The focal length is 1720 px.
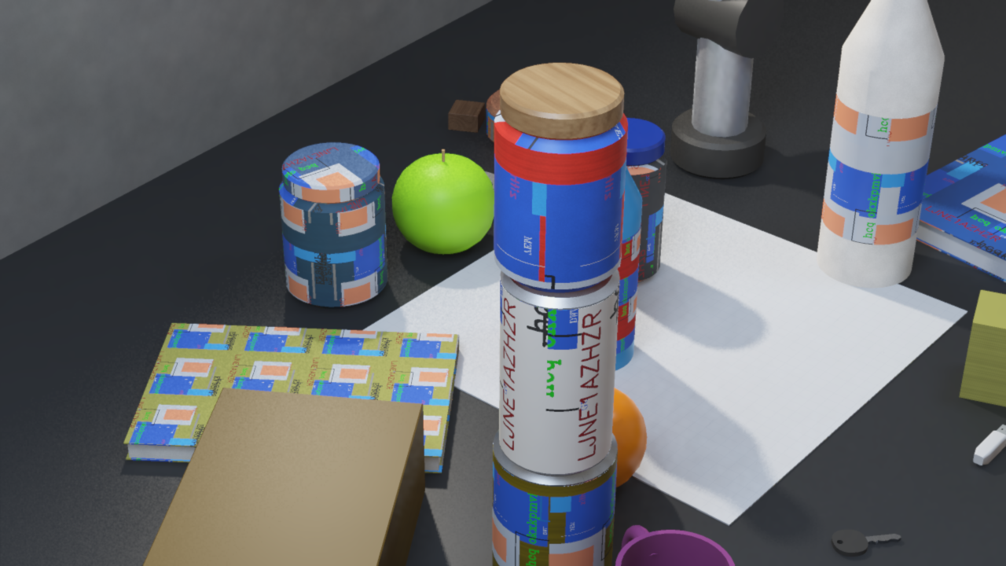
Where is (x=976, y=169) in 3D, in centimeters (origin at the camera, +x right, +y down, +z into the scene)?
(41.1, -9.9, 149.5)

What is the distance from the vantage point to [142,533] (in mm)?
1113

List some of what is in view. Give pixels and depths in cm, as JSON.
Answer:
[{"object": "jar", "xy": [333, 225], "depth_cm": 129.1}, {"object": "block", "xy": [466, 115], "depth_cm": 158.3}]

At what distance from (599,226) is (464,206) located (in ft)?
1.518

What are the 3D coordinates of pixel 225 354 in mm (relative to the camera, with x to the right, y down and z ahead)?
(-203, 52, 1258)

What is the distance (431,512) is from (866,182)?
1.439ft

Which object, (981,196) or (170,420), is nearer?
(170,420)

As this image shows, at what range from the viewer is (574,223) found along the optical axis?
0.900m

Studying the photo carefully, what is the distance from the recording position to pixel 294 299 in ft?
4.427

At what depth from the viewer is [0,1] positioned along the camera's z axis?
1.311 metres

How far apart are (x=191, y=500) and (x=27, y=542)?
0.147m

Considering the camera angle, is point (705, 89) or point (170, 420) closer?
point (170, 420)

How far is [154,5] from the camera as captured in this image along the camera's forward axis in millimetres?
1444

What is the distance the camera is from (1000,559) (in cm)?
109.7

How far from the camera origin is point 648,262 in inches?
53.40

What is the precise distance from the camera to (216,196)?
4.878 feet

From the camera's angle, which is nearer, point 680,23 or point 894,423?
point 894,423

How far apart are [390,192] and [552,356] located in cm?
58.0
